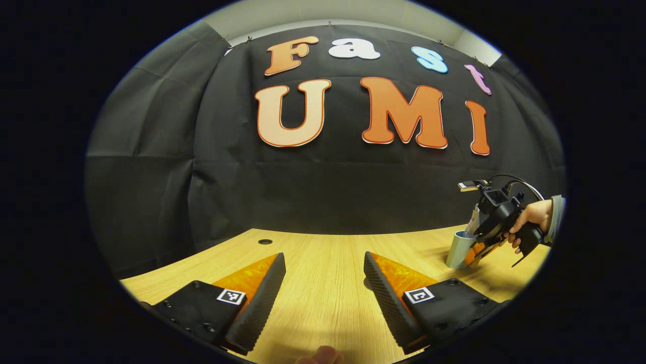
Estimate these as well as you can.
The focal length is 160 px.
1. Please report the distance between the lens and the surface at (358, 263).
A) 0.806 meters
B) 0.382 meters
B) 0.382 meters
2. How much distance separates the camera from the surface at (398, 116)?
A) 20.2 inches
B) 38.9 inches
A) 20.2 inches
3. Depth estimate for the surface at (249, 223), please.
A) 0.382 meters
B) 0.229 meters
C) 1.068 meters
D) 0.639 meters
D) 0.639 meters
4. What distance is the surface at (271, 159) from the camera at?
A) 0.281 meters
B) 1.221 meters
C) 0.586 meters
C) 0.586 meters
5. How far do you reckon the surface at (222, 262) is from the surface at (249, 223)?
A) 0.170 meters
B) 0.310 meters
B) 0.310 meters
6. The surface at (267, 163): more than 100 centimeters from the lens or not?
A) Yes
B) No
B) No
